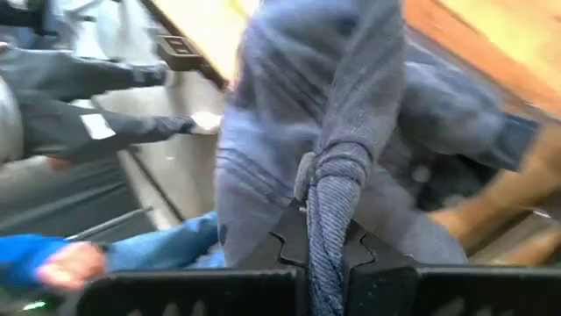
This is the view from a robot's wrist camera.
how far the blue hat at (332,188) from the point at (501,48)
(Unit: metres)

0.261

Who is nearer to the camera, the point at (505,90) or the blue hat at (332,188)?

blue hat at (332,188)

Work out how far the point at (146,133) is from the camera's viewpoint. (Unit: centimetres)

130.0

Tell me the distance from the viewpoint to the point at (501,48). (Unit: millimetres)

246

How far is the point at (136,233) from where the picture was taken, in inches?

82.0

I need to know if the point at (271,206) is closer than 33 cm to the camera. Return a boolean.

true

